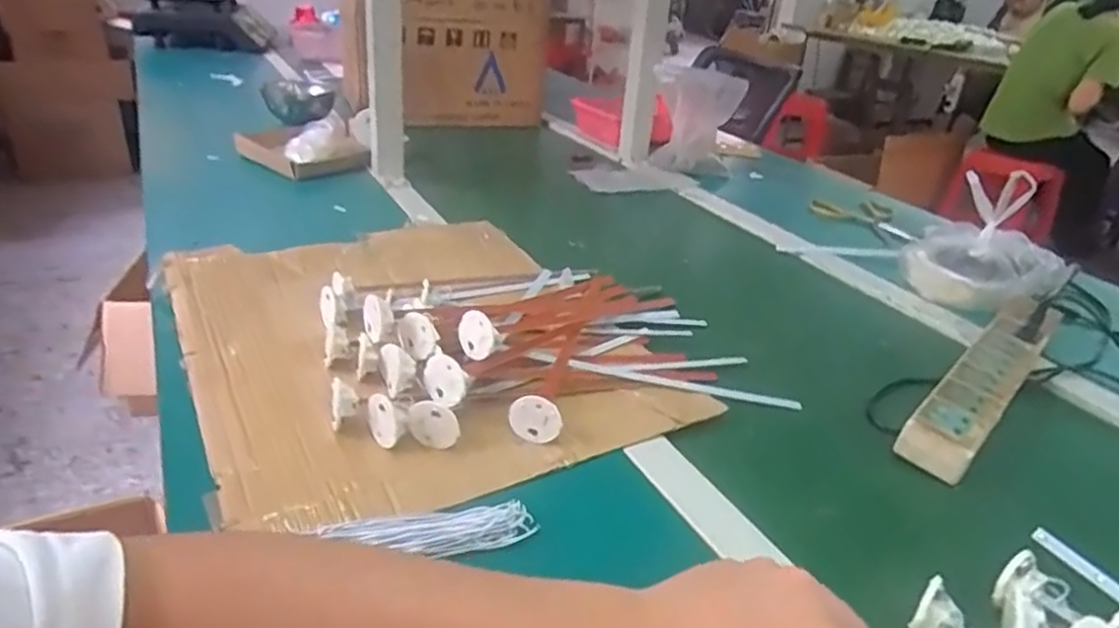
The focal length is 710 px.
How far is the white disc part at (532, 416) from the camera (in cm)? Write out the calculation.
Edges: (508, 419), (562, 419)
Actual size ~ 3.9 cm
Apparent size = 562 - 508 = 54 px
Depth = focal length * actual size / apparent size = 710 * 3.9 / 54 = 51.3 cm
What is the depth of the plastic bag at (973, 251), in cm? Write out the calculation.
Edges: (902, 269), (1071, 270)
Actual size ~ 19.9 cm
Apparent size = sqrt((1071 - 902)**2 + (270 - 269)**2) = 169 px
Depth = focal length * actual size / apparent size = 710 * 19.9 / 169 = 83.6 cm
